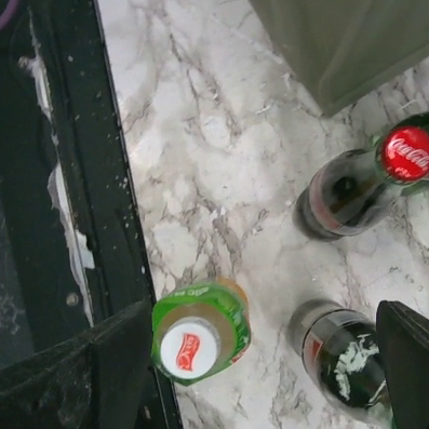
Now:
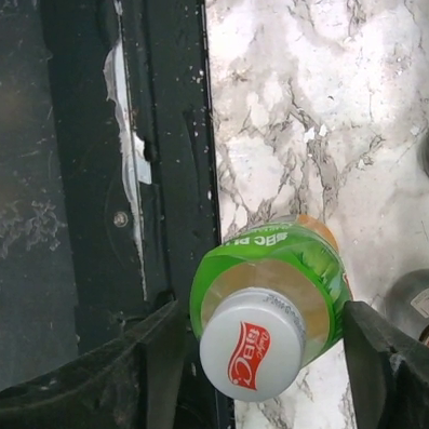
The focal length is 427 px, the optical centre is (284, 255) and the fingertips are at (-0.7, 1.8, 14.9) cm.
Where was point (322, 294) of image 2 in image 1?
[230, 321]
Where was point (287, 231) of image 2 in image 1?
[209, 286]
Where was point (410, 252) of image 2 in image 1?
[300, 289]
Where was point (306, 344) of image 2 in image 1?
[222, 349]
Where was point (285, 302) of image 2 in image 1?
[208, 324]
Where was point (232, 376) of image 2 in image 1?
[179, 364]
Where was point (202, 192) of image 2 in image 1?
[137, 269]
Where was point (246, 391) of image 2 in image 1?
[187, 372]
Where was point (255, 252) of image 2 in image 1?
[187, 299]
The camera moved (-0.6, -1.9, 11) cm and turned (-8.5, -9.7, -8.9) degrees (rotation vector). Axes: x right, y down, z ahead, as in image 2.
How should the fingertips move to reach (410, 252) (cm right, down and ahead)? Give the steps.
In image 1: (300, 289)
Lens distortion: small
Without the rotation = (300, 289) rotated by (8.5, 9.7, 8.9) degrees = (373, 234)
Disparity in x = 373 - 410 = -37 px
Pixels from centre = 373 - 284 = 89 px
Depth = (focal length × move right - pixels from centre × move ahead) / disparity = (427 × (-0.6) - 89 × 11) / (-37) = (-256.2 - 979) / (-37) = -1235.2 / (-37) = 33.4 cm
Right of the camera = (x - centre x) × depth / focal length = (410 - 284) × 33.4 / 427 = 9.9 cm
Down from the camera = (y - centre y) × depth / focal length = (252 - 255) × 33.4 / 427 = -0.2 cm
From the fingertips = (right, down, depth) - fingertips = (9.9, -0.2, 33.4) - (-0.7, 1.8, 14.9) = (10.6, -2.0, 18.5) cm
Between the fingers? no
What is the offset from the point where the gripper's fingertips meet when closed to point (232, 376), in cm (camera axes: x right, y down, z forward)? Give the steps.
In image 1: (179, 364)
Lens distortion: small
Without the rotation = (179, 364) rotated by (8.5, 9.7, 8.9) degrees = (245, 285)
Disparity in y = 285 - 376 = -91 px
Pixels from centre = 285 - 255 = 30 px
Depth = (focal length × move down - pixels from centre × move ahead) / disparity = (427 × (-1.9) - 30 × 11) / (-91) = (-811.3 - 330) / (-91) = -1141.3 / (-91) = 12.5 cm
Right of the camera = (x - centre x) × depth / focal length = (232 - 284) × 12.5 / 427 = -1.5 cm
Down from the camera = (y - centre y) × depth / focal length = (376 - 255) × 12.5 / 427 = 3.5 cm
From the fingertips = (right, down, depth) - fingertips = (-1.5, 3.5, 12.5) - (-0.7, 1.8, 14.9) = (-0.8, 1.7, -2.4) cm
Between the fingers? maybe
